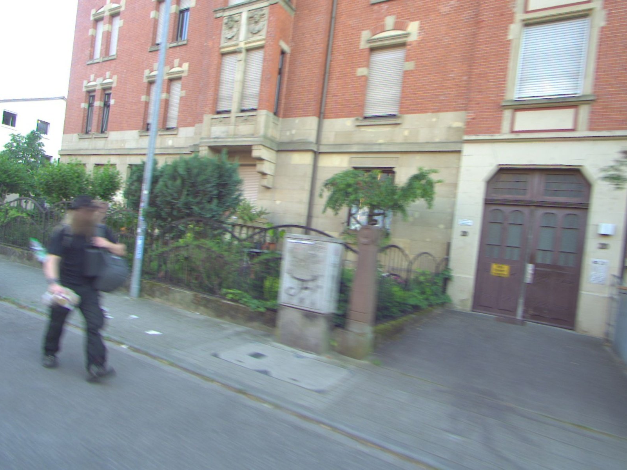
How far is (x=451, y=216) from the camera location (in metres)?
10.5

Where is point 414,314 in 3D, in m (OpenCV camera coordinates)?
(1.99, 1.51, 7.63)

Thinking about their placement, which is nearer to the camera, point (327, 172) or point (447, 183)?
point (447, 183)

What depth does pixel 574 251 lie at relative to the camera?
9.20 m

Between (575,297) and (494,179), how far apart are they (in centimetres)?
335

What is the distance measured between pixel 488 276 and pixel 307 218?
5646 mm

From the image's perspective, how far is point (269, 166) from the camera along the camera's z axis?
42.3ft

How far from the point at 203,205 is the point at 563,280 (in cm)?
841

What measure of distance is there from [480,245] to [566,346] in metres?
3.47

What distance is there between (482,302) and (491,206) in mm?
2433

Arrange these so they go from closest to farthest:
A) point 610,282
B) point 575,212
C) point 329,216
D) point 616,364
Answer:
point 616,364, point 610,282, point 575,212, point 329,216

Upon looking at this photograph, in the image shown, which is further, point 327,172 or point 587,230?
point 327,172

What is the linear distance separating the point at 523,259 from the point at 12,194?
14817mm

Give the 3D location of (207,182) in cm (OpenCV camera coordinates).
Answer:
(-183, -88, 673)

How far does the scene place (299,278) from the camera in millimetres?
5271

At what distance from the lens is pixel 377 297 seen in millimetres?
5453

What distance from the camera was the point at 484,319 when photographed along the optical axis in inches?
362

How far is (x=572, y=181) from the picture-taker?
9.35m

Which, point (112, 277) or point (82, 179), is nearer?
point (112, 277)

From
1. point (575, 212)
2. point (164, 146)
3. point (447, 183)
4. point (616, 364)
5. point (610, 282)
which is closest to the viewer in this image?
point (616, 364)

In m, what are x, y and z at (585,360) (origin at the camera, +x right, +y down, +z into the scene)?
(4.50, 2.00, 6.36)

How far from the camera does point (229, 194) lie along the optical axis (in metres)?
7.02

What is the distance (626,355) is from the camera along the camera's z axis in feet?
21.1
